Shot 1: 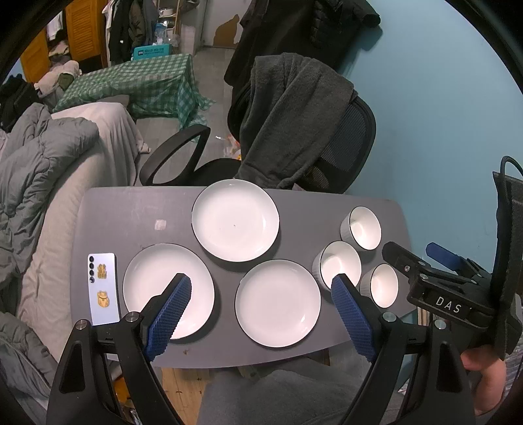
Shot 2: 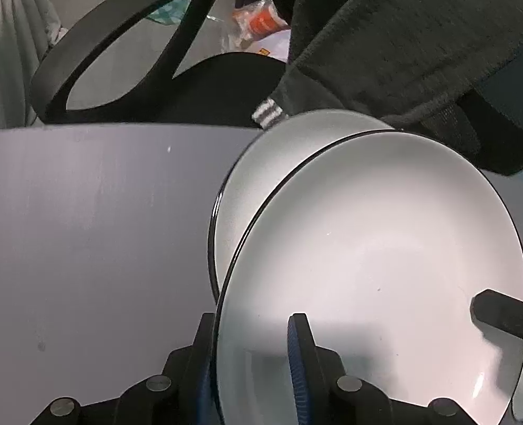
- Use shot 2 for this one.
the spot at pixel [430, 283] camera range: 135 mm
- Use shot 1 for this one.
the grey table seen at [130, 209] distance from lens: 354 mm
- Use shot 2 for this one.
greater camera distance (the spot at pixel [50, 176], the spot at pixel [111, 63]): the spot at pixel [111, 63]
